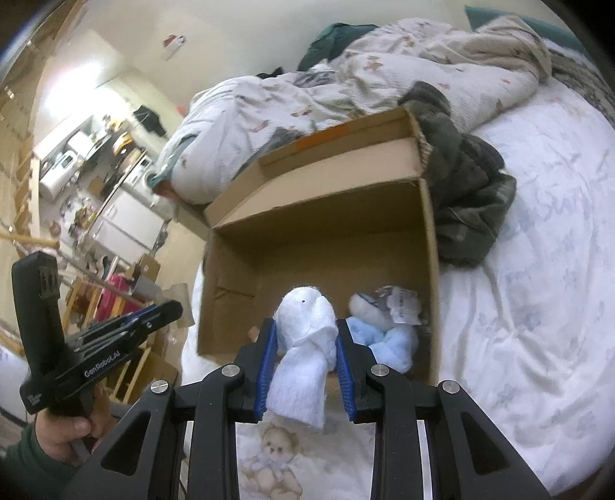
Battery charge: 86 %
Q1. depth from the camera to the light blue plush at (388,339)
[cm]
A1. 20.8

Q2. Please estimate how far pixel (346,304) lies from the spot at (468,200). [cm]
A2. 20.2

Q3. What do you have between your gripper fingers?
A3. A soft white item

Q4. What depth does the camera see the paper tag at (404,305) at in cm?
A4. 23.1

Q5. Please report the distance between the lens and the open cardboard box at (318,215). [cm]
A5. 26.7

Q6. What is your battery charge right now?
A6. My battery charge is 86 %.

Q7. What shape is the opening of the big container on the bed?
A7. Roughly rectangular

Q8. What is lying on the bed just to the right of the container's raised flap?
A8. It is a crumpled dark grey piece of fabric, possibly a garment.

